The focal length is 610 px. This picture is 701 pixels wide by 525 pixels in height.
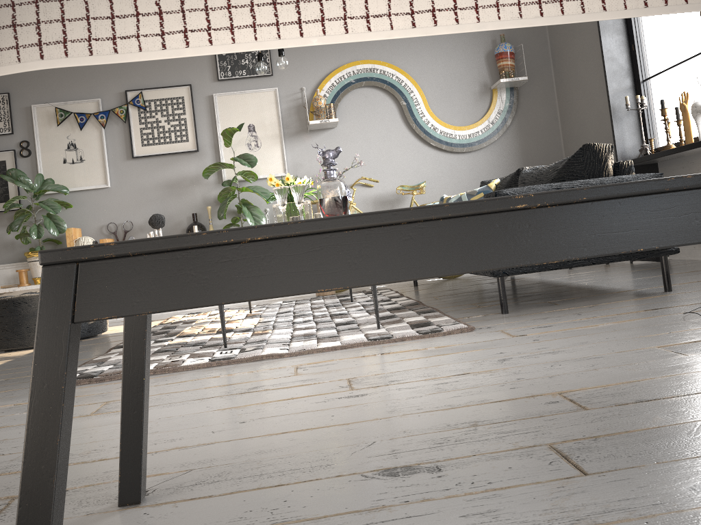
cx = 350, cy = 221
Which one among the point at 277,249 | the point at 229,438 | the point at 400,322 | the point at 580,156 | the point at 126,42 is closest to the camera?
the point at 126,42

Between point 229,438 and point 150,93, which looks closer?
point 229,438

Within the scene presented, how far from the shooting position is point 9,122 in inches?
207

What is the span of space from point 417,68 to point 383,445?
188 inches

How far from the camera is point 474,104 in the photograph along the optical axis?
5.64m

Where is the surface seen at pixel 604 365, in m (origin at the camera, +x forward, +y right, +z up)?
(1.68, 0.70, -0.40)

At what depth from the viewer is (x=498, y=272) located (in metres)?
2.82

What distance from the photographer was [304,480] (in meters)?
1.10

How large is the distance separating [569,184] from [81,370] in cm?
235

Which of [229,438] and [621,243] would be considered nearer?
[621,243]

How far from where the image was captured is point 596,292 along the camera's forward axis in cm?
320

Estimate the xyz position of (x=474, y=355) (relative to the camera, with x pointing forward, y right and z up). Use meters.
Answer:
(2.02, 0.41, -0.45)

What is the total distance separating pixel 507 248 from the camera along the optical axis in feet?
2.51

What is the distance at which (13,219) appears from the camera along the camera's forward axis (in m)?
5.25

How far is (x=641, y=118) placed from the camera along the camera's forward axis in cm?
456

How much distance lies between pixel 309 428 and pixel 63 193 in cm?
432

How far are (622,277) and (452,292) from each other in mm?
1073

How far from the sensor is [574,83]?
5340 millimetres

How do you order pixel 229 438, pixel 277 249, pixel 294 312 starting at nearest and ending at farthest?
pixel 277 249 < pixel 229 438 < pixel 294 312

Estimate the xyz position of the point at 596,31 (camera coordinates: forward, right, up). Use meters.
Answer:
(4.87, 1.98, 1.52)

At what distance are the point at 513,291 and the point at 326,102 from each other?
2.60 meters

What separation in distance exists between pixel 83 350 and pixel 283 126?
275cm

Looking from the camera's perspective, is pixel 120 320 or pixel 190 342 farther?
pixel 120 320
